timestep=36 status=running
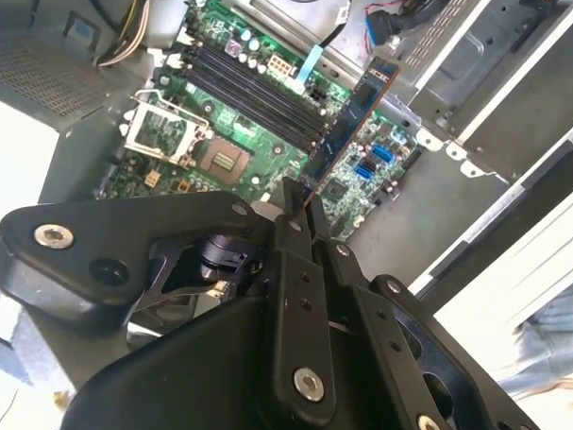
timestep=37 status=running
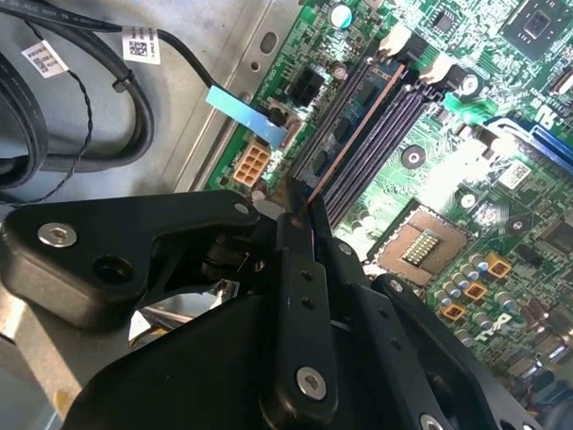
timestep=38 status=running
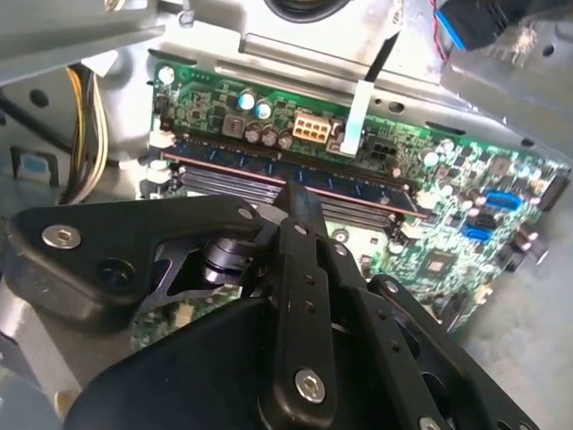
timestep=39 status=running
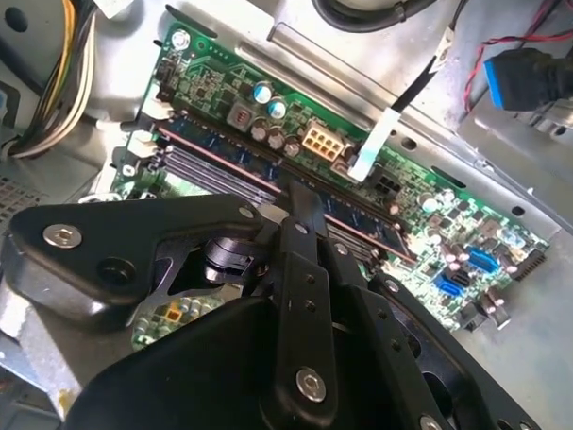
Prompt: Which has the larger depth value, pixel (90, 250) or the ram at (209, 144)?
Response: The ram at (209, 144)

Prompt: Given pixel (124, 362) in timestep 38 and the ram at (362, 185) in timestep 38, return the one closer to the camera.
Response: Pixel (124, 362) in timestep 38

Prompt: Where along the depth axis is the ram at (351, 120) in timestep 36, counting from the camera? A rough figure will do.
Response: 6 inches

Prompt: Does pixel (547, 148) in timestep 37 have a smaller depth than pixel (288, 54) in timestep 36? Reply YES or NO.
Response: YES

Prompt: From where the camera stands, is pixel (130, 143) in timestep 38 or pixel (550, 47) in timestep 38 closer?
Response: Pixel (550, 47) in timestep 38

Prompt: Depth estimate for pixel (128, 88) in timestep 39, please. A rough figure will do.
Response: 7 inches

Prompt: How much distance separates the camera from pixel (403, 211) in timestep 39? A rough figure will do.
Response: 8 inches

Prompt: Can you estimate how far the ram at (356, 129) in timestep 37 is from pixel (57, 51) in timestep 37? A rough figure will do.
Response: 5 inches

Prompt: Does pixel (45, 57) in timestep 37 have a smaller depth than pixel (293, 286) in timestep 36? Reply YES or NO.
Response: NO

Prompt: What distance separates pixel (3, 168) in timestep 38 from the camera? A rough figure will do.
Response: 9 inches

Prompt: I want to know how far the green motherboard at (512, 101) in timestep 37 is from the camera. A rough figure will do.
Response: 7 inches

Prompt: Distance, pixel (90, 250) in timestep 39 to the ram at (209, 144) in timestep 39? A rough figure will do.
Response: 4 inches

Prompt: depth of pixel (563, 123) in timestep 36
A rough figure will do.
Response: 9 inches

